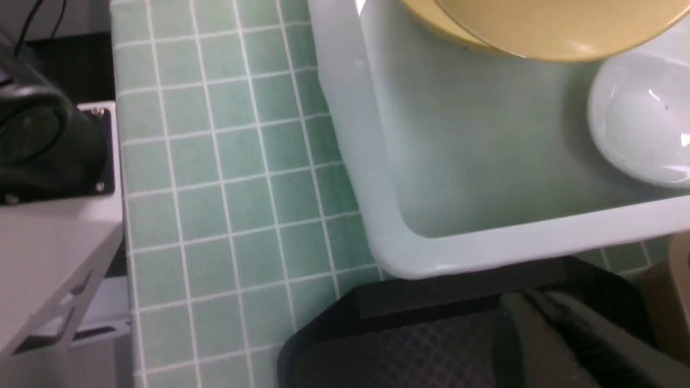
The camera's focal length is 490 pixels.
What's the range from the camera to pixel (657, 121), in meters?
0.448
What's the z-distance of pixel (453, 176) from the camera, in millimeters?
442
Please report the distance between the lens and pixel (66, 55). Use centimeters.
115.0
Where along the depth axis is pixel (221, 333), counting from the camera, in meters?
0.393
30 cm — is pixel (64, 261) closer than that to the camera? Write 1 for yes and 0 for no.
0
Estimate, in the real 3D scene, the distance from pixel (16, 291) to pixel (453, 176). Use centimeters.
38.9
